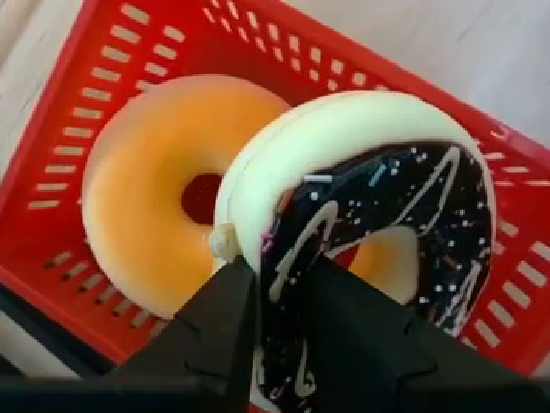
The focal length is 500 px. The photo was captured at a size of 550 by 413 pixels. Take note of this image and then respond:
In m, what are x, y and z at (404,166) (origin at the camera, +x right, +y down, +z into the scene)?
(0.025, -0.008, 0.102)

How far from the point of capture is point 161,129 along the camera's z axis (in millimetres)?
150

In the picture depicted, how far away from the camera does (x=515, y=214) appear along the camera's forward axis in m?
0.16

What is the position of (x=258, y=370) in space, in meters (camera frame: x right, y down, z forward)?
(-0.004, 0.033, 0.103)

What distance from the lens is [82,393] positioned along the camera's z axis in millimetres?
34

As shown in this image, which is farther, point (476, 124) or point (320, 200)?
point (476, 124)

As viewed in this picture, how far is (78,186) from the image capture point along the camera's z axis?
0.17 metres

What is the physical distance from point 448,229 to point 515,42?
0.09 m

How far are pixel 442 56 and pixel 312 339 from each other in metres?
0.12

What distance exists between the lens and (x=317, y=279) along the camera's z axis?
3.70 inches

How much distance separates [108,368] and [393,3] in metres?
0.18

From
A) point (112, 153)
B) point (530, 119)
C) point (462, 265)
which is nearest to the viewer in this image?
point (462, 265)

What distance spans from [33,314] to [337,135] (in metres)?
0.16

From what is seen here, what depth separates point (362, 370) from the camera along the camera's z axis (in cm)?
7.2

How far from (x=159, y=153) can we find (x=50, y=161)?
1.44 inches

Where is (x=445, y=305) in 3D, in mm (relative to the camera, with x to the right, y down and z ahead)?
(42, 24, 128)

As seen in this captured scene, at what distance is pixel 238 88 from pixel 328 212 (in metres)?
0.07

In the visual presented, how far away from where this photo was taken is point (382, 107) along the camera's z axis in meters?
0.10

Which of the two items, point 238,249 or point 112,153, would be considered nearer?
point 238,249

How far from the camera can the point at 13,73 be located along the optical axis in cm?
20.0

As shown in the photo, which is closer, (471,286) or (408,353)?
(408,353)

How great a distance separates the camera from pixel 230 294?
8.3 centimetres

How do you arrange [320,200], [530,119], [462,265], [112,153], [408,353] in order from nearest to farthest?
[408,353]
[320,200]
[462,265]
[112,153]
[530,119]
